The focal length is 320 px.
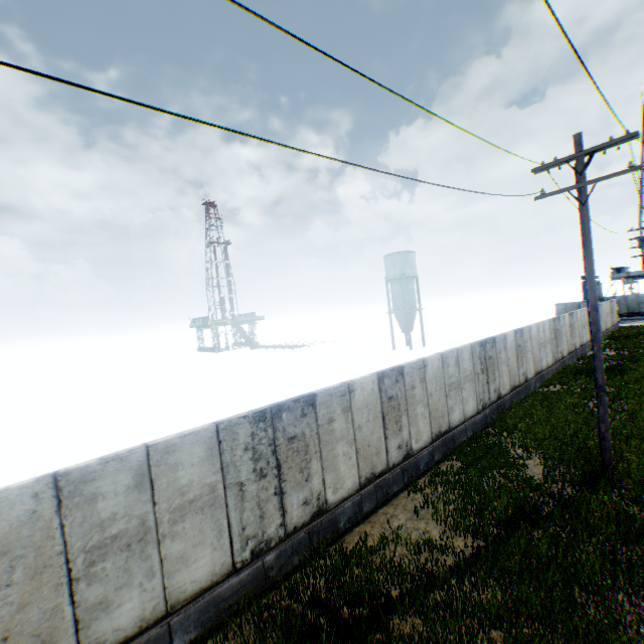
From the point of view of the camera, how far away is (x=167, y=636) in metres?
5.47

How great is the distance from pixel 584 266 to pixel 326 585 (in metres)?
10.5

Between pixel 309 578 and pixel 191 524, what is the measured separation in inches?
109

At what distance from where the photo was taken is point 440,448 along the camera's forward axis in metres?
11.4

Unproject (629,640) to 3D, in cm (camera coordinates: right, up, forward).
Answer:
(454, -471, 476)

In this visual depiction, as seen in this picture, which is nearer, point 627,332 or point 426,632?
point 426,632

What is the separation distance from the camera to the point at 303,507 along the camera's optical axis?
24.5ft

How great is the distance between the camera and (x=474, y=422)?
13.2 metres

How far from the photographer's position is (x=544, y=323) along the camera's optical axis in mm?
20125

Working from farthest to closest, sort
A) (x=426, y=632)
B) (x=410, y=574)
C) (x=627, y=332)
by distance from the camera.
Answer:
1. (x=627, y=332)
2. (x=410, y=574)
3. (x=426, y=632)

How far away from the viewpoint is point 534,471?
10.2m

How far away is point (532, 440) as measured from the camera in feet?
39.0

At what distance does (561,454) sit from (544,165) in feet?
29.8

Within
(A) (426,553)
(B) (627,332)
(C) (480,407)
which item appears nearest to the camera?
(A) (426,553)

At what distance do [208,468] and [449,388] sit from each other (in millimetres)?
9147

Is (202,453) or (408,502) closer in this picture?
(202,453)

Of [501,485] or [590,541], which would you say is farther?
[501,485]

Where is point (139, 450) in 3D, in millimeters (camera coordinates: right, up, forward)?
(-3057, -2148, 5391)

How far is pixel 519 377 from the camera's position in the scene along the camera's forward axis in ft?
55.2

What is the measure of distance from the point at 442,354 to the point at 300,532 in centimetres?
762

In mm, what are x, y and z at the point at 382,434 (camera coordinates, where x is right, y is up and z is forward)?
(1789, -3297, 9461)

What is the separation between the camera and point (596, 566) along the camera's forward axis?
5945 millimetres

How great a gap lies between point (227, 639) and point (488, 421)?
12223 mm
